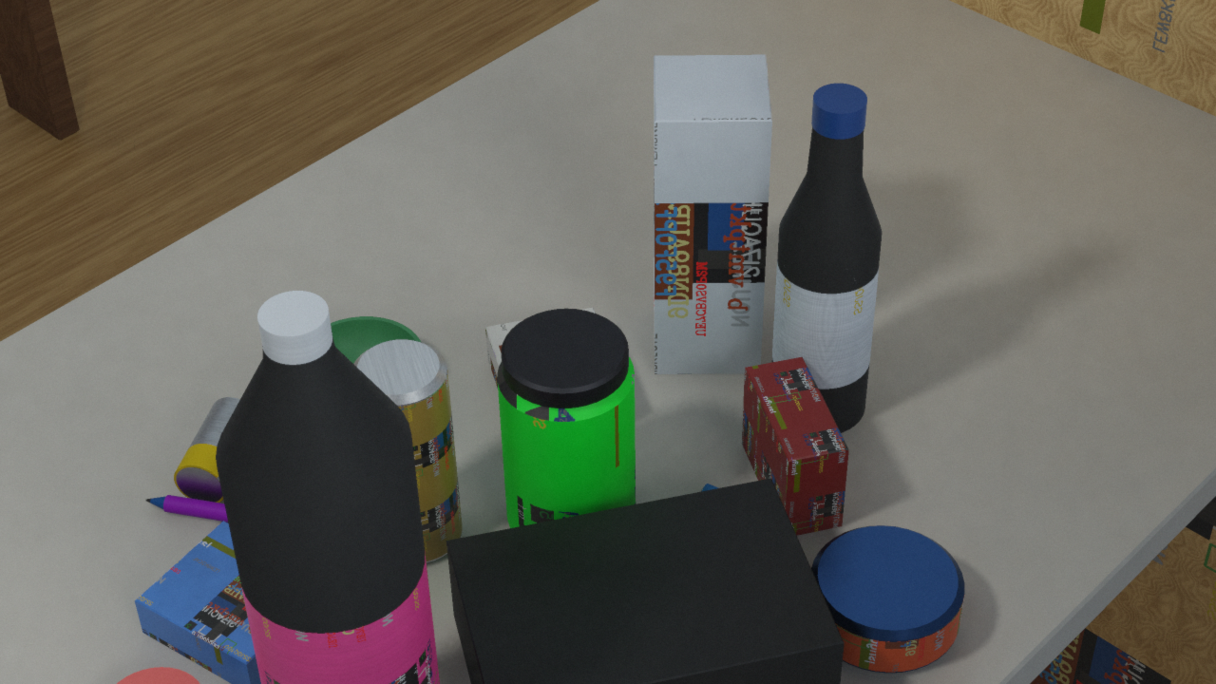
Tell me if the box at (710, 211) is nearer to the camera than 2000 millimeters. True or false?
true
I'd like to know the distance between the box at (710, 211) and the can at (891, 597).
258 millimeters
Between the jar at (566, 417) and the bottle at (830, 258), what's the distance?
184 millimeters
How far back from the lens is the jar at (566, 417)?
1068 millimeters
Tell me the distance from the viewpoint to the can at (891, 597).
1076 millimeters
